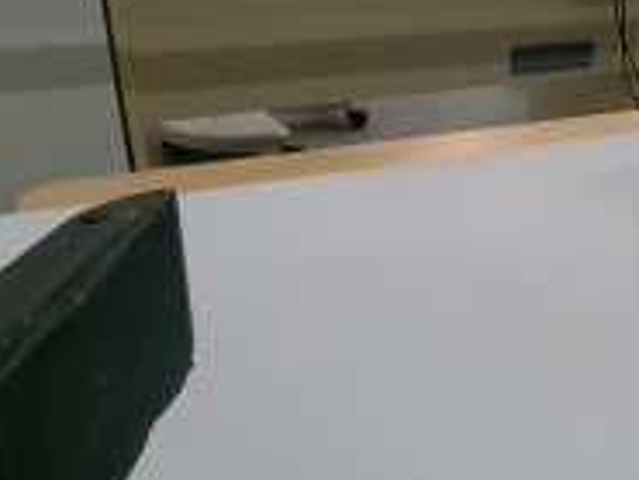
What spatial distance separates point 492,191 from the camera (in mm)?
438

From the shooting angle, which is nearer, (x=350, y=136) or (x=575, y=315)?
(x=575, y=315)

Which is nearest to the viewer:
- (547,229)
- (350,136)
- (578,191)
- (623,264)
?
(623,264)

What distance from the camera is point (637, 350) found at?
29.3 centimetres

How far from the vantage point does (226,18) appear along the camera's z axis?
1445 millimetres

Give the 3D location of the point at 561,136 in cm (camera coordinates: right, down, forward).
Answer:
(18.7, -8.0, 55.6)

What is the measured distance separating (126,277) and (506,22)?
1.596 m

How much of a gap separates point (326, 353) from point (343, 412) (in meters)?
0.036

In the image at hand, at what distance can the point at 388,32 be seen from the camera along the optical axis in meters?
1.518

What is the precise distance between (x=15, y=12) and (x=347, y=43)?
588 millimetres

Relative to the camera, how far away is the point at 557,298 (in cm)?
33.0

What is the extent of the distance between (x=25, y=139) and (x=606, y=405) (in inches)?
52.91

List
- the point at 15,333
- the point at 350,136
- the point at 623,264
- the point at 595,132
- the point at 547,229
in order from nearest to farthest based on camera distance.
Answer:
the point at 15,333 → the point at 623,264 → the point at 547,229 → the point at 595,132 → the point at 350,136

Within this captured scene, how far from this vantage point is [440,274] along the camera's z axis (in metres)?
0.358

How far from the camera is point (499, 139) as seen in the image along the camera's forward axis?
560 millimetres

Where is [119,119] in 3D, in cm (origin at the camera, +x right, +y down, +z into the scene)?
(-36.1, -22.6, 145.2)

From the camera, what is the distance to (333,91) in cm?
156.0

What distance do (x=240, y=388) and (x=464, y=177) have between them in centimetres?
22.1

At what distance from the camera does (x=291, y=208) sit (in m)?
0.434

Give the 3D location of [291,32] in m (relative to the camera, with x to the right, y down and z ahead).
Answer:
(-0.052, -0.409, 1.481)

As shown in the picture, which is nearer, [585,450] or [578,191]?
[585,450]

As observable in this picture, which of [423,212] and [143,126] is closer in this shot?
[423,212]
